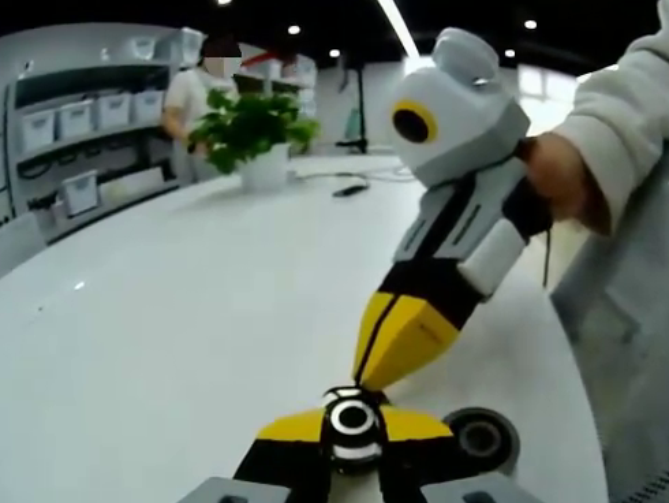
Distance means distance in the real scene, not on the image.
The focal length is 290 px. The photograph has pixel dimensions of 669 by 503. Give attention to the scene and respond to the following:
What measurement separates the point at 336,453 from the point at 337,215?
41.7cm

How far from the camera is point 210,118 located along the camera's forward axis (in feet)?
2.238

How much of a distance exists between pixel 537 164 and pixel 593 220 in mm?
80

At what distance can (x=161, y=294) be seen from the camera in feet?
0.893

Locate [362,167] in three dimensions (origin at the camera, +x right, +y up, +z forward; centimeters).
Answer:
(11.2, 34.6, 115.3)

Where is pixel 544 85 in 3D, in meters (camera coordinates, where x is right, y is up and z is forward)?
(3.301, 2.804, 3.196)

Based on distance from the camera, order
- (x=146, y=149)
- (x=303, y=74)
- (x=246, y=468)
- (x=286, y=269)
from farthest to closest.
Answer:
(x=303, y=74) > (x=146, y=149) > (x=286, y=269) > (x=246, y=468)

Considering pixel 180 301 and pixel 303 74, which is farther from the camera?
pixel 303 74

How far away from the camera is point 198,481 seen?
96 millimetres

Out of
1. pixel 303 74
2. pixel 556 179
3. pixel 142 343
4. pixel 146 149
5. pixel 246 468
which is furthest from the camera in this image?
pixel 303 74

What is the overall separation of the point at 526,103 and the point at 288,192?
4724mm

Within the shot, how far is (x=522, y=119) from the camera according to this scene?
0.405ft

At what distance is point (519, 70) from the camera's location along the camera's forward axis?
130.53 inches

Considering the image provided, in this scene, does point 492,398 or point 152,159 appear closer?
point 492,398

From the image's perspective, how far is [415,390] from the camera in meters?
0.149

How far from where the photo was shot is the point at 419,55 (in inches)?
154.31

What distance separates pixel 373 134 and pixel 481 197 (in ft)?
14.536

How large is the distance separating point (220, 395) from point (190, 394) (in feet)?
0.072

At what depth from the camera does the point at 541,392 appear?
128 millimetres

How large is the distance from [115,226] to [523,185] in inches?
34.50

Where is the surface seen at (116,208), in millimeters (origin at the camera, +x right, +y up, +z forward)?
(-1686, 373, 1768)

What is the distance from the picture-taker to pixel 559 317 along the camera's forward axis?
0.191 m

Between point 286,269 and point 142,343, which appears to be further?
point 286,269
